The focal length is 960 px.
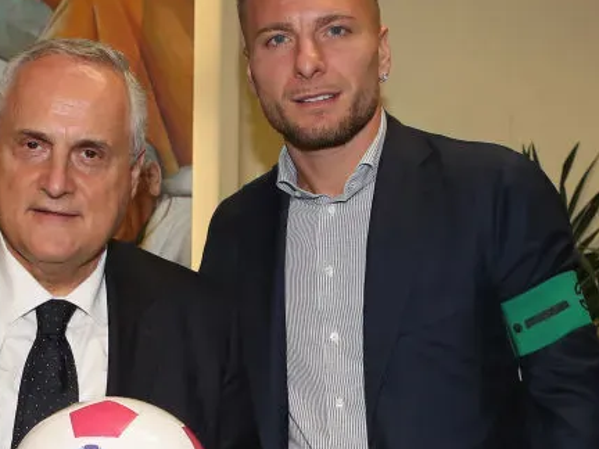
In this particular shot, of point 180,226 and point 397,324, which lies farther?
point 180,226

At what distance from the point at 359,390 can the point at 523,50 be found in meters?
1.95

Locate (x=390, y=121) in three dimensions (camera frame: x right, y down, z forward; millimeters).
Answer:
(191, -217, 2072)

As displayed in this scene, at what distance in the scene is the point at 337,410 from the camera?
1.86 metres

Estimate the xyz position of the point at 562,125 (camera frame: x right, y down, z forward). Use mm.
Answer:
(920, -344, 3452)

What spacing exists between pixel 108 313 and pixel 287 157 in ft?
2.00

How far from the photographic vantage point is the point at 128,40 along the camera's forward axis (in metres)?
3.11

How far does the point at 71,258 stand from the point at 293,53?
2.06ft

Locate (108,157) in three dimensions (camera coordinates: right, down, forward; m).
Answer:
(-0.32, -0.11, 1.62)

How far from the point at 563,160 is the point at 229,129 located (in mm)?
1187

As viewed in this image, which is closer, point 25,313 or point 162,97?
point 25,313

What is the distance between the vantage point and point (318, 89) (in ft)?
6.19

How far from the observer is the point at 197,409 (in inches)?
64.9

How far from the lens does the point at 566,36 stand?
3.47 meters

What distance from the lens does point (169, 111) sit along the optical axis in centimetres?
312

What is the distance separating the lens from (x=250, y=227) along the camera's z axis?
207 centimetres

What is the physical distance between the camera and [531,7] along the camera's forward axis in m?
3.45

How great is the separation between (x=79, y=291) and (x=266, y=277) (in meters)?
0.45

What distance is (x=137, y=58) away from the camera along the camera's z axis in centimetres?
311

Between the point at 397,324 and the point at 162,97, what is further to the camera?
the point at 162,97

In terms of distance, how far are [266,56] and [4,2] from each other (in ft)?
4.82
